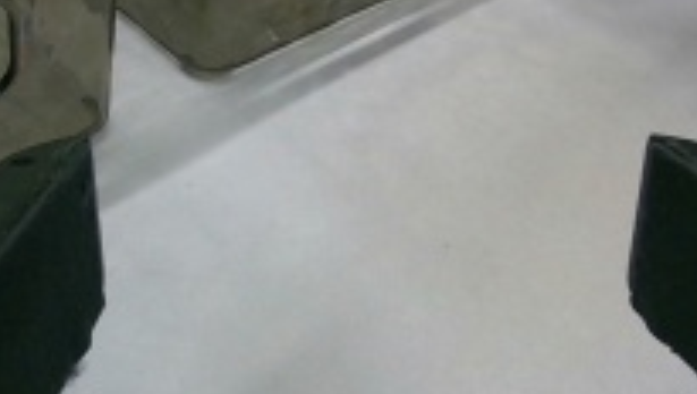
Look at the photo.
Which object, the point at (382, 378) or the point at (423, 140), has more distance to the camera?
point at (423, 140)

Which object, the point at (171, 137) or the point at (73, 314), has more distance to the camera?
point at (171, 137)

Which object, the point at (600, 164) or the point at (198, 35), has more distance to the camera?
point at (600, 164)

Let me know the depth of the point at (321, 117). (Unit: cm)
25.0

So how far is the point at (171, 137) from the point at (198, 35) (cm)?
3.6

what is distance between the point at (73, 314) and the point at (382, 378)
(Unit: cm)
11.1

